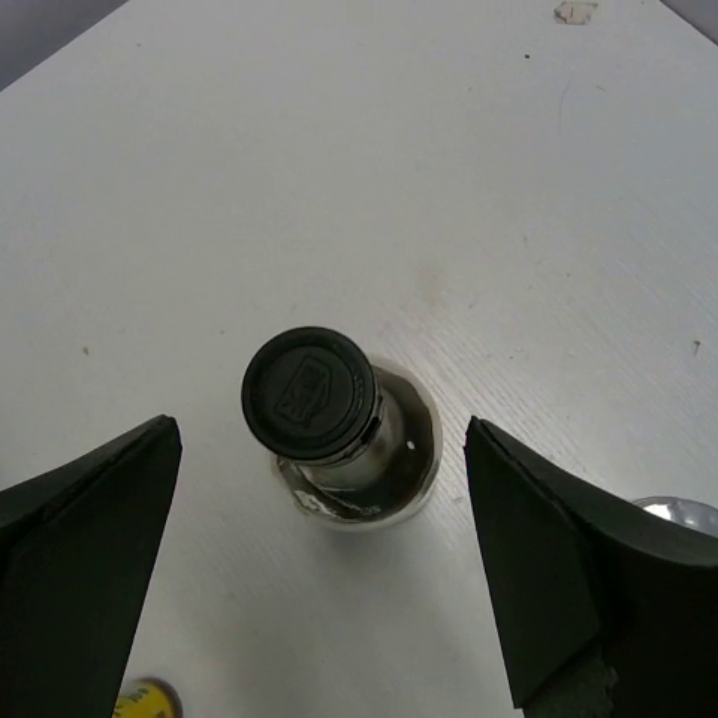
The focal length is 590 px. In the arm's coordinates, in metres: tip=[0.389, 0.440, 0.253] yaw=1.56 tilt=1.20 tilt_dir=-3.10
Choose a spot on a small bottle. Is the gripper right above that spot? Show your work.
Small bottle: pixel (350, 430)
Spot straight below the gripper: (321, 433)
Offset right in the picture ≈ 0.010 m
Offset up in the picture ≈ -0.004 m
Picture right, in the arm's axes = (cos(yaw), sin(yaw)) = (cos(1.56), sin(1.56)) = (0.011, 1.000)
Picture up, in the arm's axes = (-sin(yaw), cos(yaw)) = (-1.000, 0.011)
Move = offset right · picture right + offset up · picture up = 0.010 · (0.011, 1.000) + (-0.004) · (-1.000, 0.011) = (0.004, 0.010) m
Target = tip + move = (0.389, 0.440) + (0.004, 0.010) = (0.393, 0.450) m
Distance to move = √(0.004² + 0.010²) = 0.011 m
Lined up (within 0.02 m)? 0.011 < 0.02, so yes
